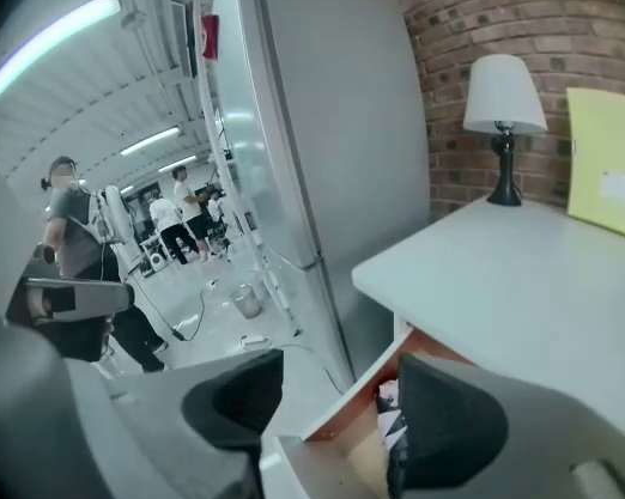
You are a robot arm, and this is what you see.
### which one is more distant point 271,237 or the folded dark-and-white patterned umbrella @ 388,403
point 271,237

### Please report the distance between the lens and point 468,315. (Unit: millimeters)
123 mm

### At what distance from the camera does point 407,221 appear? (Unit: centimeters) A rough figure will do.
55 cm

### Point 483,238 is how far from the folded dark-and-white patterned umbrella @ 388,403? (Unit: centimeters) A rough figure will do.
32 cm

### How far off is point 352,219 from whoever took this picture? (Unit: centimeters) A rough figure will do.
43 cm

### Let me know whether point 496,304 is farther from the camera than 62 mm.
yes

